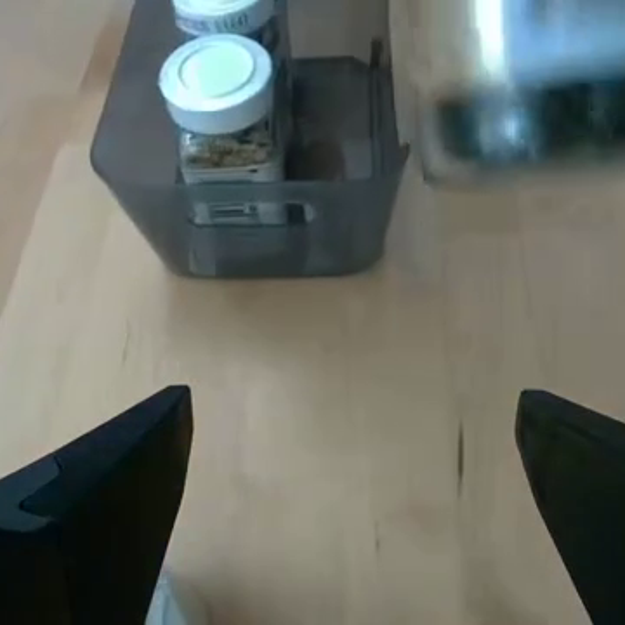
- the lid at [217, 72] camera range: 21.7 cm
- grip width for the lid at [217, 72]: 4.3 cm
